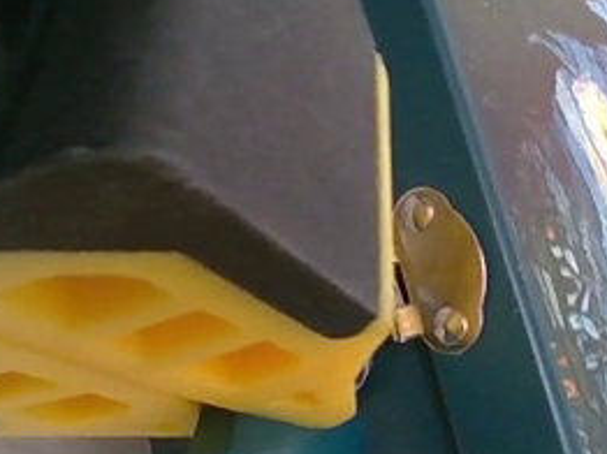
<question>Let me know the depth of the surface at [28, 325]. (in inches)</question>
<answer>Approximately 2.4 inches.</answer>
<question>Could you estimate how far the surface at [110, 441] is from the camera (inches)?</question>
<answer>Around 7.2 inches.</answer>
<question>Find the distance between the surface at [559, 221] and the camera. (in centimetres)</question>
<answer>14.3 centimetres.</answer>
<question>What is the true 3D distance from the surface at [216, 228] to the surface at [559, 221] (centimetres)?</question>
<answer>10.1 centimetres</answer>
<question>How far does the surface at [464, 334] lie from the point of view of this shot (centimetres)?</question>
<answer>That's 12.4 centimetres.</answer>
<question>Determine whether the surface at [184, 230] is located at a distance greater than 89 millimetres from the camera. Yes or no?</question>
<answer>No</answer>
